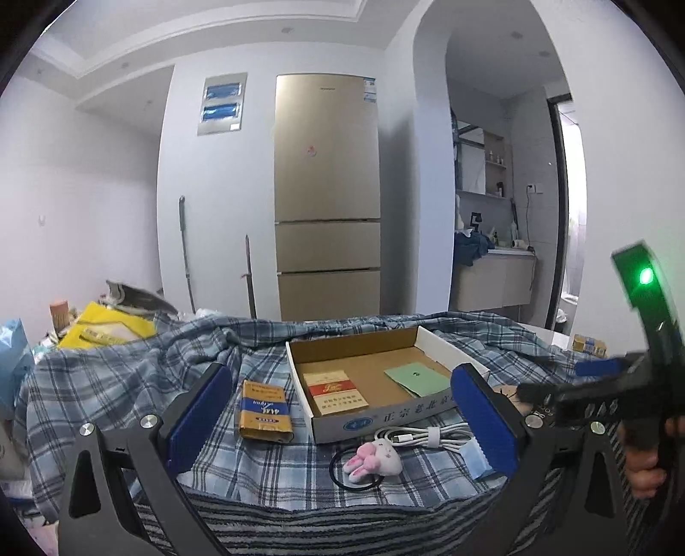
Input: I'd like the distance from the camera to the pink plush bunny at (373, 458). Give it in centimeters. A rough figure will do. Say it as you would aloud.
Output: Twenty centimetres.
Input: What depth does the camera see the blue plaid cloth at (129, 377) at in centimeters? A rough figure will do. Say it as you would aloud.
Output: Twenty-five centimetres.
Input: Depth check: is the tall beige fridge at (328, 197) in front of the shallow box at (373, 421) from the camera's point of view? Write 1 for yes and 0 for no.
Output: 0
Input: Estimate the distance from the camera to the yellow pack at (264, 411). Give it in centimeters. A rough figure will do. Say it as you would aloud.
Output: Twenty-six centimetres.
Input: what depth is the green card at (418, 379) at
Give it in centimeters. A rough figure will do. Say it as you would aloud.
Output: Thirty-six centimetres.
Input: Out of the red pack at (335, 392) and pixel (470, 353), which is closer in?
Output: The red pack at (335, 392).
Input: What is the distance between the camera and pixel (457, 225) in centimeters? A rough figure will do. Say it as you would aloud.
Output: One hundred fifty centimetres.
